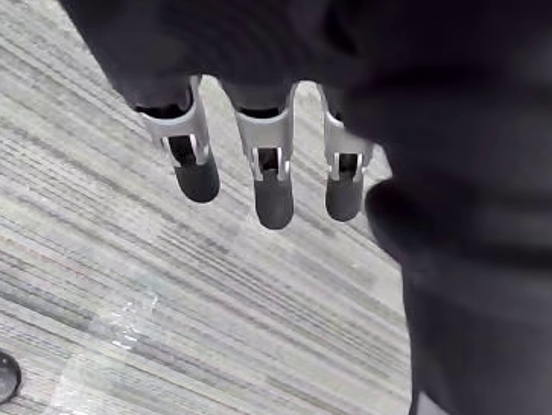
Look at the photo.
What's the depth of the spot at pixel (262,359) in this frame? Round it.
0.66 m.
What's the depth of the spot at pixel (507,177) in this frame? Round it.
0.05 m.
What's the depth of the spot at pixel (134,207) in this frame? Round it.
0.62 m.
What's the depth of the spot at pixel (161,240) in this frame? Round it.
0.63 m.
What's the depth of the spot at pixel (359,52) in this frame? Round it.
0.06 m.
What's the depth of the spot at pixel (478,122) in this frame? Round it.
0.05 m.
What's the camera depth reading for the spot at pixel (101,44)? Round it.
0.10 m.
